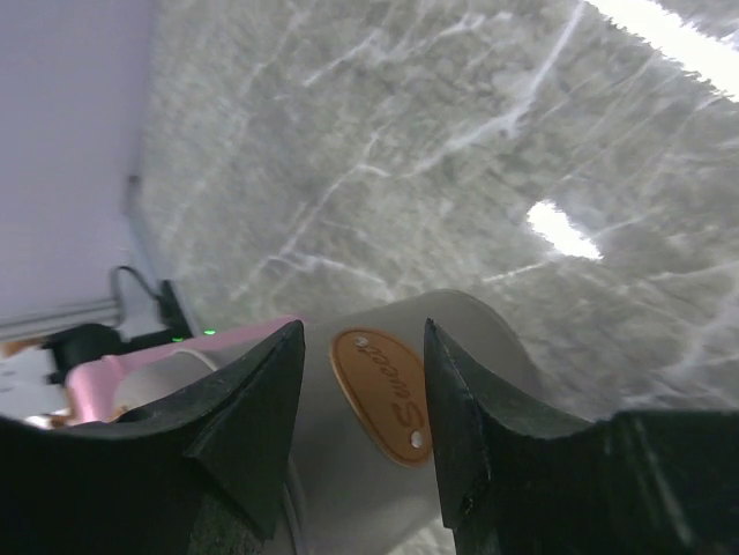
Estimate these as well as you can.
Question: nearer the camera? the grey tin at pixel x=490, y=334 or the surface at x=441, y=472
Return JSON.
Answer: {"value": "surface at x=441, y=472"}

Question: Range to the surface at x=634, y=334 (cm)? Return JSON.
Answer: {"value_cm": 18.5}

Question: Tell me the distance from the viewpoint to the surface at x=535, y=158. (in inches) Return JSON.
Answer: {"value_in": 8.1}

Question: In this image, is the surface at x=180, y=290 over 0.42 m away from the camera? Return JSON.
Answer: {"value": true}

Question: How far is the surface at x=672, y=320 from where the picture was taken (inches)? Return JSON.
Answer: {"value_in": 6.8}

